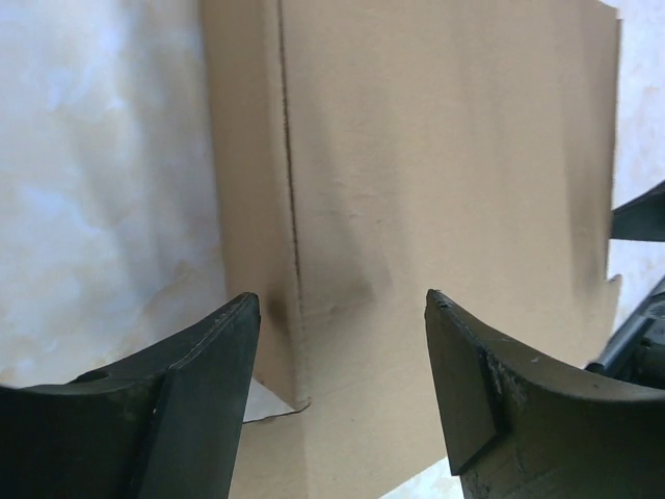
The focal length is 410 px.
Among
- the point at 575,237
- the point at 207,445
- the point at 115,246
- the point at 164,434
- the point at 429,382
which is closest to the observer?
the point at 164,434

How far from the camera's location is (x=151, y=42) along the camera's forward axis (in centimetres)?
16.1

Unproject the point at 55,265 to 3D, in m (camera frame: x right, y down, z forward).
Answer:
(-0.105, 0.006, 0.149)

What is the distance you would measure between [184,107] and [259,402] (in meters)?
0.14

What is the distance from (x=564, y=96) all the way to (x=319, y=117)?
0.573ft

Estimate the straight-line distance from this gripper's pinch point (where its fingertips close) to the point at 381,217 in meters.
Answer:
0.04

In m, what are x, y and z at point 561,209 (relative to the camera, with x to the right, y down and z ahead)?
(0.135, -0.024, 0.242)

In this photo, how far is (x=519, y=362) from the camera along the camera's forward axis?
0.270 ft

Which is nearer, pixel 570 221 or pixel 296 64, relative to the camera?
pixel 296 64

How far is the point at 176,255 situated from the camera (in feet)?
0.57

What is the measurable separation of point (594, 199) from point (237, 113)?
241 mm

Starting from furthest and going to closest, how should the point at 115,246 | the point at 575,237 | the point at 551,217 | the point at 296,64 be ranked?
1. the point at 575,237
2. the point at 551,217
3. the point at 115,246
4. the point at 296,64

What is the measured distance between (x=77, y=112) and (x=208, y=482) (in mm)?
136

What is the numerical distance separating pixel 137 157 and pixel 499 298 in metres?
0.18

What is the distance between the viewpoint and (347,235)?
0.15 m

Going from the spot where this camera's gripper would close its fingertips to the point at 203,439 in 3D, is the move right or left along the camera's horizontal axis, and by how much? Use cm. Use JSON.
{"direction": "left", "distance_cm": 3.1}

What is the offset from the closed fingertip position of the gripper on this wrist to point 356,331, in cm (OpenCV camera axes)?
(0.6, 1.2, 0.7)

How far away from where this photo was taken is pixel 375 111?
156mm

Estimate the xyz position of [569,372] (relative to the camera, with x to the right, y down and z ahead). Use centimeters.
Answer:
(4.4, 2.3, 7.6)

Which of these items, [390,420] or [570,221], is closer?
[390,420]

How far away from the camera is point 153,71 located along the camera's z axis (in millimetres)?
162

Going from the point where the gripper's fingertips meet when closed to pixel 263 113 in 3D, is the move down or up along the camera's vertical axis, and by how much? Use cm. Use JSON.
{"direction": "up", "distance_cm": 6.5}

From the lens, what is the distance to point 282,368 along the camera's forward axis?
14.7cm

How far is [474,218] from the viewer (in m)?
0.19

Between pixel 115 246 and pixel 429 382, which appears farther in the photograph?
pixel 429 382

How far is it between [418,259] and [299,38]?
9.6 centimetres

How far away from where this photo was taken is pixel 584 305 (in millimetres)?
276
